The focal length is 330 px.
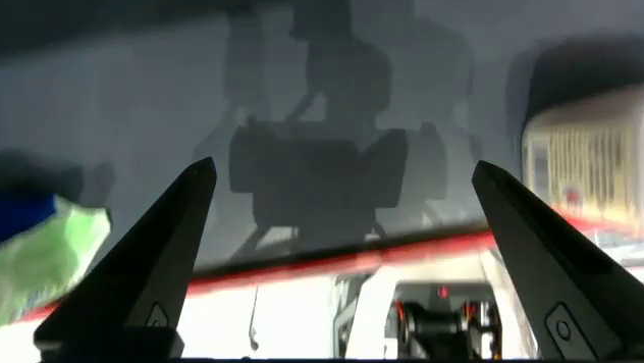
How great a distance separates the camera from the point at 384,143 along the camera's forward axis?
177mm

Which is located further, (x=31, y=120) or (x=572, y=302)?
(x=31, y=120)

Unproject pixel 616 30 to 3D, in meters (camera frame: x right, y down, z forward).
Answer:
(0.153, -0.078, 0.172)

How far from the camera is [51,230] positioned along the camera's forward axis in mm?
172

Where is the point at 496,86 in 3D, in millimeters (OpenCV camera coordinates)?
(92, -50, 175)

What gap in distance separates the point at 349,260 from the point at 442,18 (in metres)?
0.14

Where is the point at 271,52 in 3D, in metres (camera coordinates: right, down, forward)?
(-0.027, -0.068, 0.177)

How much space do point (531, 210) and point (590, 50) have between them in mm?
135

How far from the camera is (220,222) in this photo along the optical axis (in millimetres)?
181

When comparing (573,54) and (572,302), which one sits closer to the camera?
(572,302)

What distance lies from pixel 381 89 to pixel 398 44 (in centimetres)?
2.5

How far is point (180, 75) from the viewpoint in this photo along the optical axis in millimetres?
179

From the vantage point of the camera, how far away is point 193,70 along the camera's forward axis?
179mm

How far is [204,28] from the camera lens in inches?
6.98

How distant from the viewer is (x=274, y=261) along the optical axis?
0.18 metres

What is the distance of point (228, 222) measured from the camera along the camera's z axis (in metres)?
0.18

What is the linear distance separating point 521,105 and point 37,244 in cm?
25.8

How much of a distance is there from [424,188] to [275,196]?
0.08m

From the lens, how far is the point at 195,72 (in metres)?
0.18

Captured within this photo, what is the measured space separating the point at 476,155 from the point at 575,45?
0.08m

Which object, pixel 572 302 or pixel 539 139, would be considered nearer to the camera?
pixel 572 302
